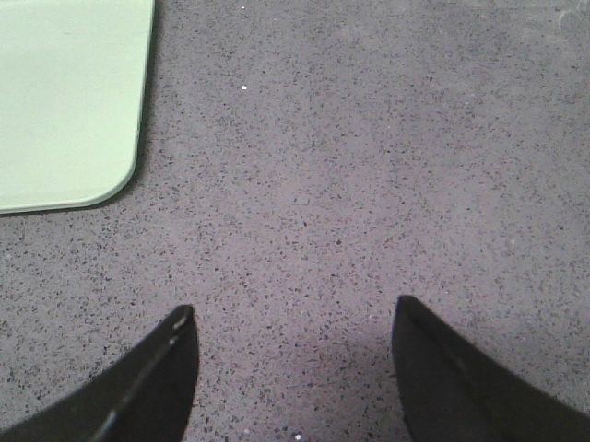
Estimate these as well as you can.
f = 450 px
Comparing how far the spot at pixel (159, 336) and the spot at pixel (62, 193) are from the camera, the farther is the spot at pixel (62, 193).
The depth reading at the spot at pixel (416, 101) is 14.5 inches.
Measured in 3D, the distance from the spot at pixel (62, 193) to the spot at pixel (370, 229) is 8.6 inches.
